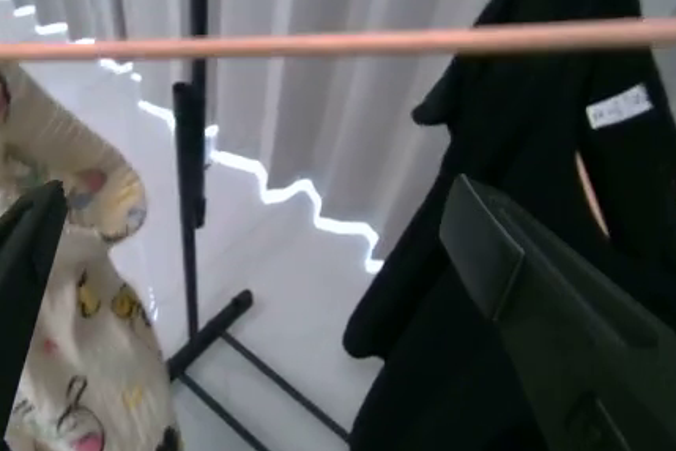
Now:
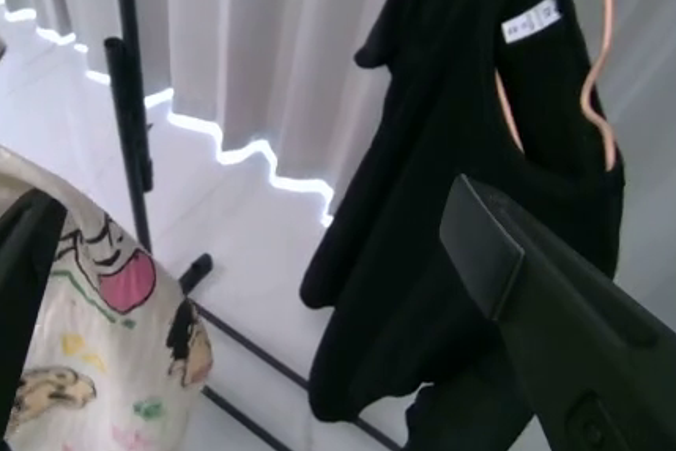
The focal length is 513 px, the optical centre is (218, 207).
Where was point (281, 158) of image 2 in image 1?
[326, 199]
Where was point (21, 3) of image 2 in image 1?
[82, 33]
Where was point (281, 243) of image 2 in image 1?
[322, 285]
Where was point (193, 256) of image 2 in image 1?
[234, 291]
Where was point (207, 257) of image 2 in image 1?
[248, 293]
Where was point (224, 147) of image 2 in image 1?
[269, 186]
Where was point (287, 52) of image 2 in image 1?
[340, 96]
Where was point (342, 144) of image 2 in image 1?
[390, 189]
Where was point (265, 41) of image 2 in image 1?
[318, 84]
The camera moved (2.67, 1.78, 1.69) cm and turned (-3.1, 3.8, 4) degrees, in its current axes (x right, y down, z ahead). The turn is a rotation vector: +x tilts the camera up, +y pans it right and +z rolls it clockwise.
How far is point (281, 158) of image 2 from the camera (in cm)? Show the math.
Same point in image 1: (326, 199)
Lens distortion: small
With the camera's turn undone = (326, 199) rotated by (3.1, -3.8, -4) degrees = (289, 165)
Parallax in x = 289 - 281 = 8 px, too small to triangulate
Depth: about 144.5 cm
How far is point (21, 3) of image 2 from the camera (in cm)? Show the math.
Same point in image 1: (82, 33)
Lens distortion: small
With the camera's turn undone = (82, 33) rotated by (3.1, -3.8, -4) degrees = (28, 9)
Parallax in x = 28 - 21 = 7 px, too small to triangulate
Depth: about 190.5 cm
